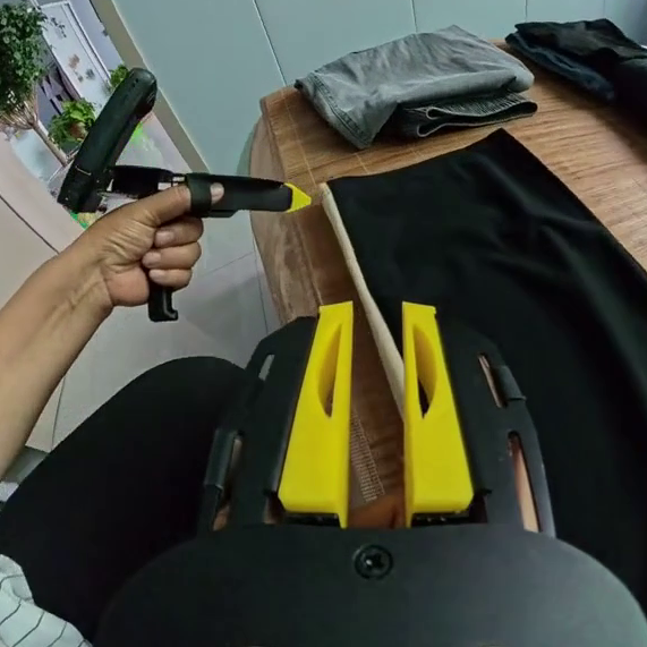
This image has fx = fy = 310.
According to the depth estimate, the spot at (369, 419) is 26.7 cm from the camera.
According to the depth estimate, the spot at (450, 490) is 5.8 cm from the camera.
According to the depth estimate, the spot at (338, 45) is 109.9 cm from the camera.
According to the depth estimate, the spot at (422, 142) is 43.2 cm from the camera.
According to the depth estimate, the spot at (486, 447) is 6.3 cm from the camera.
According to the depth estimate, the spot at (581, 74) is 38.1 cm from the camera.
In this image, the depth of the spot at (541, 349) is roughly 23.4 cm.
